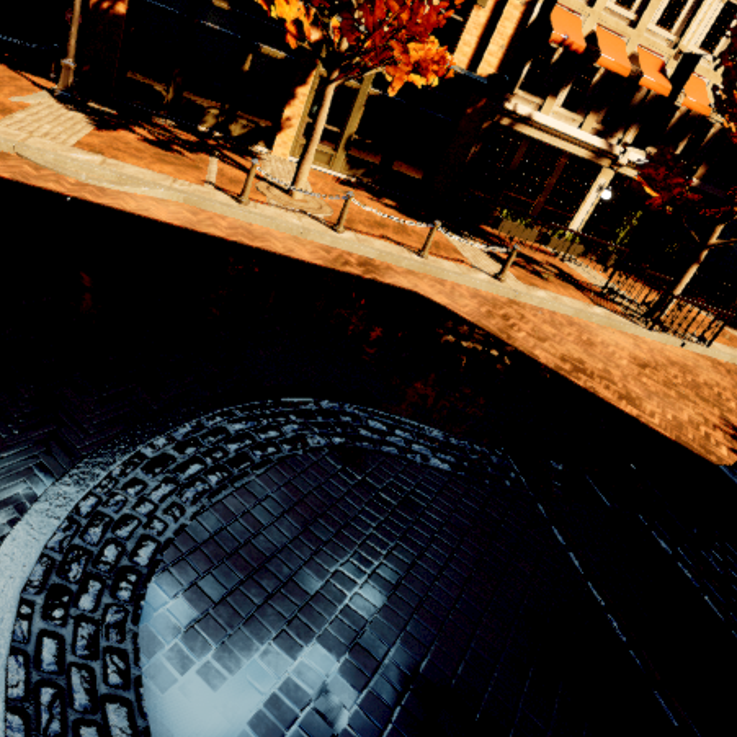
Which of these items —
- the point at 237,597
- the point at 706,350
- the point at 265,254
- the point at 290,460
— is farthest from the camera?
the point at 706,350

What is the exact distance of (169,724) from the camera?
2.78 m

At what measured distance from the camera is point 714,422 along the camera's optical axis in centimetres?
994

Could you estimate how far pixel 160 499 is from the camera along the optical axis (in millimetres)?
3793

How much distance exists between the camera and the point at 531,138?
650 inches

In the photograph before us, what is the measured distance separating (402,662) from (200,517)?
164 cm

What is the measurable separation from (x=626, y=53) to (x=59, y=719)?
62.3 ft

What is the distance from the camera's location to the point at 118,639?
9.73ft

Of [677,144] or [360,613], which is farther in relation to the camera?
[677,144]

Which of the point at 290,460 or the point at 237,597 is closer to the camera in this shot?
the point at 237,597

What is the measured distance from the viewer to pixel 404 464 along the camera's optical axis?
207 inches

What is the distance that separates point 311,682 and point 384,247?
28.8 feet

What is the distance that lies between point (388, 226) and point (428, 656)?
10359mm

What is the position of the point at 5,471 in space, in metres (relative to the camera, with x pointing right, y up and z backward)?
(-2.49, -0.69, -3.49)

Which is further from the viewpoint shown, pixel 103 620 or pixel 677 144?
pixel 677 144

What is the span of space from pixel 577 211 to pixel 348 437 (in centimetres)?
1630

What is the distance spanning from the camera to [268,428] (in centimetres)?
488

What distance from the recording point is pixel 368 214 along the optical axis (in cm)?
1274

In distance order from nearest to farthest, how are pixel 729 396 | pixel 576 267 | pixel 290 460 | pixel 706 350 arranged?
pixel 290 460 → pixel 729 396 → pixel 706 350 → pixel 576 267

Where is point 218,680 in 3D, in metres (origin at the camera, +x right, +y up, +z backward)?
(-0.84, -1.69, -3.03)

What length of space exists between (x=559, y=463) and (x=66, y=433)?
16.6ft

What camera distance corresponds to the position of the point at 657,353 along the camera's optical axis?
40.6 feet

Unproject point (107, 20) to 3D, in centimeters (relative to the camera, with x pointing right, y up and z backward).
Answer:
(-651, 866, -1166)
